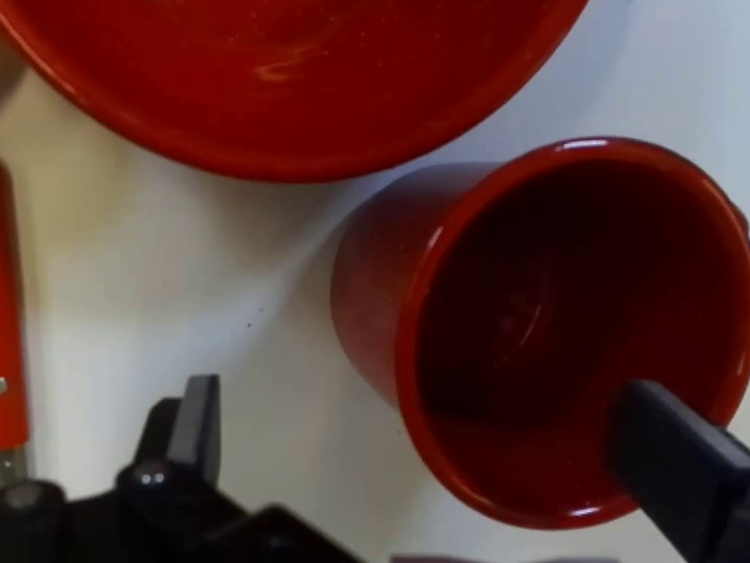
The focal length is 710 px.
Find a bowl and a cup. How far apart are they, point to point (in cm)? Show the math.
Bowl: at (291, 76), depth ≈ 21.1 cm
Cup: at (545, 275), depth ≈ 23.3 cm
Offset across the image ≈ 10.1 cm
Depth offset = 23.3 - 21.1 = 2.2 cm
Straight-line distance = √(offset across the image² + depth offset²) = √(10.1² + 2.2²) = 10.3 cm
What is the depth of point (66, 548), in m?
0.10
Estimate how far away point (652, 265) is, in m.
0.19
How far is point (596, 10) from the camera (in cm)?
23.3
